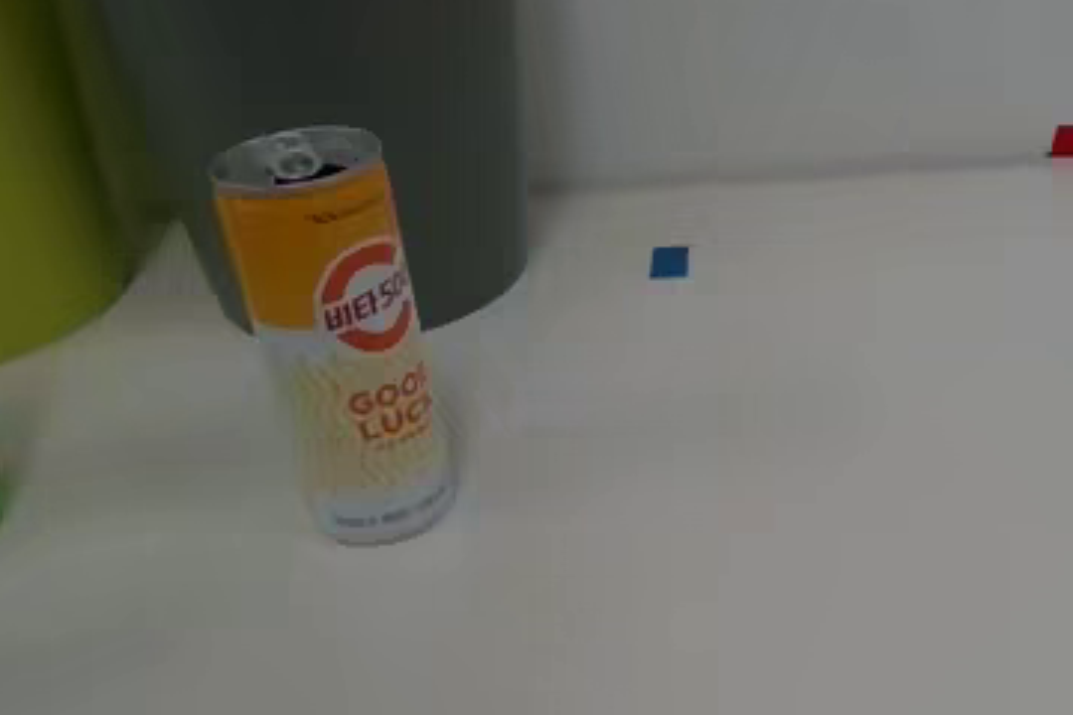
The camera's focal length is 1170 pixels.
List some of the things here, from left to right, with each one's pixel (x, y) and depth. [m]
1. orange and white can: [308, 215], 0.342 m
2. blue tape square: [669, 263], 0.590 m

